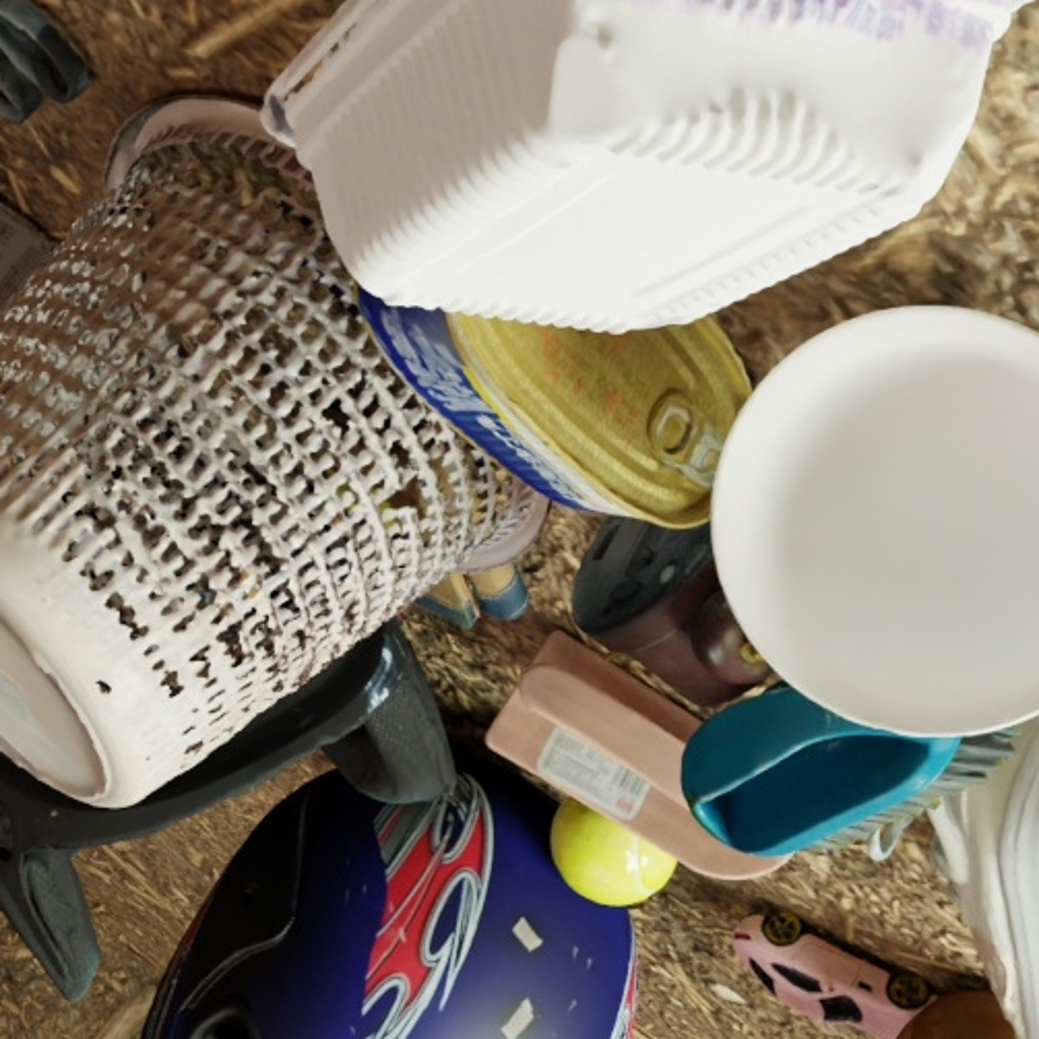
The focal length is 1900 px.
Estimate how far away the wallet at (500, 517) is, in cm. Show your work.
Opposite edges: (364, 375), (508, 620)
True size across the line of sight ≈ 12.5 cm
Size in pixels = √((508 − 364)² + (620 − 375)²) = 284 px
Distance = focal length × true size ÷ size in pixels = 1900 × 12.5 ÷ 284 = 83.6 cm
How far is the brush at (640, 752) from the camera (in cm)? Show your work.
Opposite edges: (515, 686), (786, 859)
True size across the line of sight ≈ 14.6 cm
Size in pixels = √((786 − 515)² + (859 − 686)²) = 322 px
Distance = focal length × true size ÷ size in pixels = 1900 × 14.6 ÷ 322 = 86.1 cm
